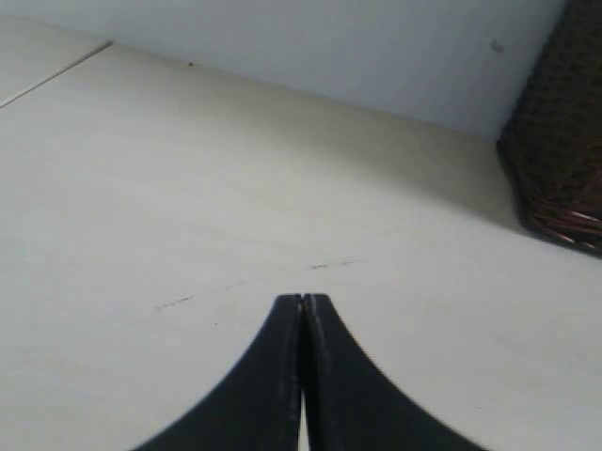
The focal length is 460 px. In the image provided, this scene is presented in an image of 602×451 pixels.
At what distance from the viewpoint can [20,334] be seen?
0.909 feet

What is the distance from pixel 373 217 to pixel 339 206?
35 millimetres

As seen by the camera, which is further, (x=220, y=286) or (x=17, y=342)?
(x=220, y=286)

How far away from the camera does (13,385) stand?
0.827 feet

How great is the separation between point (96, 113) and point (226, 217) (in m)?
0.213

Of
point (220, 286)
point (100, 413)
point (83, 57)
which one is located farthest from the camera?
point (83, 57)

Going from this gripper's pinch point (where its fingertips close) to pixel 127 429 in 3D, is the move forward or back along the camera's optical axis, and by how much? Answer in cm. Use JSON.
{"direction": "forward", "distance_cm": 12.6}

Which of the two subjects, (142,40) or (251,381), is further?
(142,40)

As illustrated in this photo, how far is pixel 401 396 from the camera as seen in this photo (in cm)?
7.3

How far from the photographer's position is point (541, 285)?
0.411m

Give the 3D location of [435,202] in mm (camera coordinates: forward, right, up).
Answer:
(490, 145, 2)

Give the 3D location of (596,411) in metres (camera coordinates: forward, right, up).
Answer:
(0.313, 0.200, -0.139)

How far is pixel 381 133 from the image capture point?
1.970 ft

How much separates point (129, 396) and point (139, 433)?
22 mm

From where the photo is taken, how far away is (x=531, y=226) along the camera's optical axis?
1.540ft

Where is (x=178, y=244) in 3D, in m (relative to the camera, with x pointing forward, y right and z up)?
(0.364, -0.095, -0.032)

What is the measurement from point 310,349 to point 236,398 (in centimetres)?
2.3

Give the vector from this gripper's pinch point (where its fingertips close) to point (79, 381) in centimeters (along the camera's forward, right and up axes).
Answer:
(14.2, -12.5, -6.7)

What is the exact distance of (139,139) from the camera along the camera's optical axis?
0.475 m

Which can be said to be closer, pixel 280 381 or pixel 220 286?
pixel 280 381

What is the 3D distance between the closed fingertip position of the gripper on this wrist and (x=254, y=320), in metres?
0.207

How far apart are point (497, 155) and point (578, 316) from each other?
276 millimetres

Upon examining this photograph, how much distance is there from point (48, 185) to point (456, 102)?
50.4cm

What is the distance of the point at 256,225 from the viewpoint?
402 millimetres

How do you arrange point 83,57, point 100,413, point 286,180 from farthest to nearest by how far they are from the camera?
point 83,57
point 286,180
point 100,413

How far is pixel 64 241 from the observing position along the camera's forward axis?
1.129 feet

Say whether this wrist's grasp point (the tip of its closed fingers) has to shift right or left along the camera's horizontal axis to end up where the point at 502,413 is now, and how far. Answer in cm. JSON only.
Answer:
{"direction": "right", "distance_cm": 12.8}
